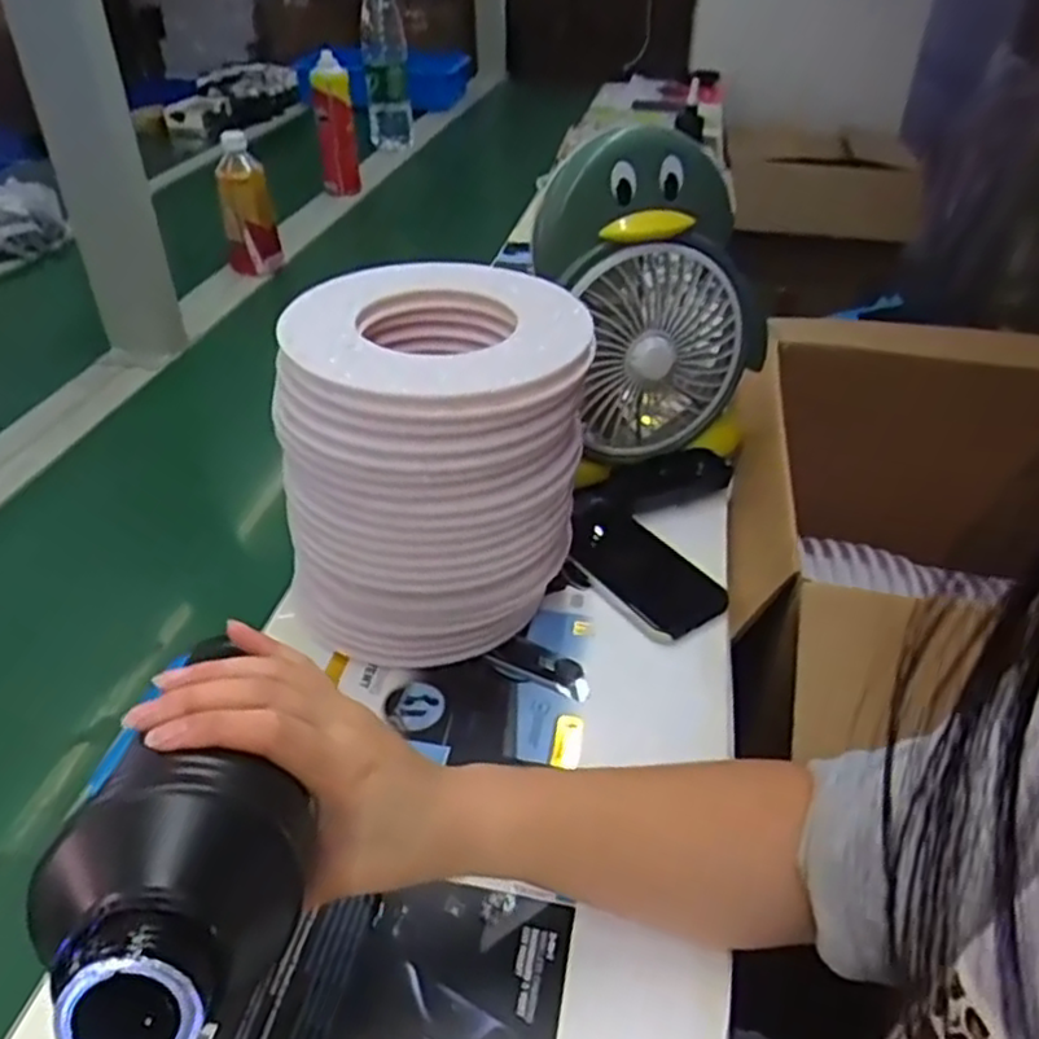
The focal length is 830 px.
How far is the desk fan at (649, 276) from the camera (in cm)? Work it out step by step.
Endpoints: (603, 133), (690, 445)
Actual span ≈ 28.2 cm
Apparent span = √((690 − 603)² + (445 − 133)²) = 324 px
Depth = focal length × actual span ÷ apparent span = 830 × 28.2 ÷ 324 = 72.2 cm
